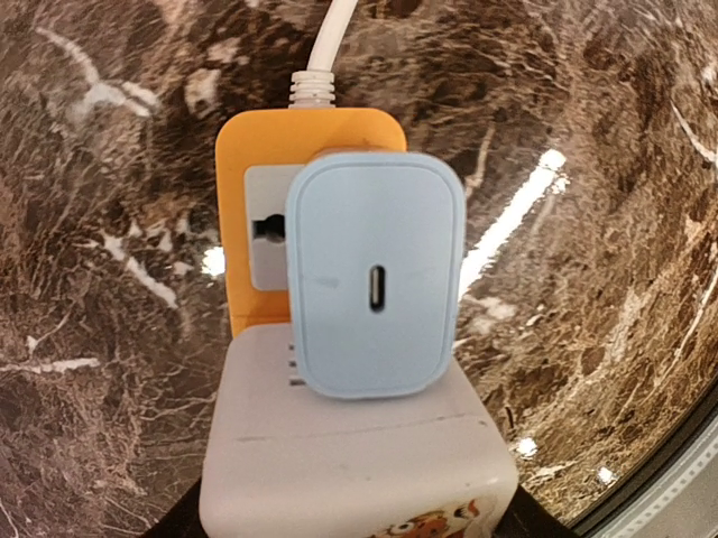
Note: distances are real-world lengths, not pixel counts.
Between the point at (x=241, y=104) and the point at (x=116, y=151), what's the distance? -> 5.0 centimeters
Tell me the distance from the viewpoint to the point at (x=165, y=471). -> 16.8 centimeters
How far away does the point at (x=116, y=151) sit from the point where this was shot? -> 11.6 centimeters
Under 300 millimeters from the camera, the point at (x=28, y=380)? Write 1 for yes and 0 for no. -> 1
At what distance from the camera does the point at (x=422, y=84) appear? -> 11.5 centimeters
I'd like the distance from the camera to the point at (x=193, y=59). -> 10.8 centimeters
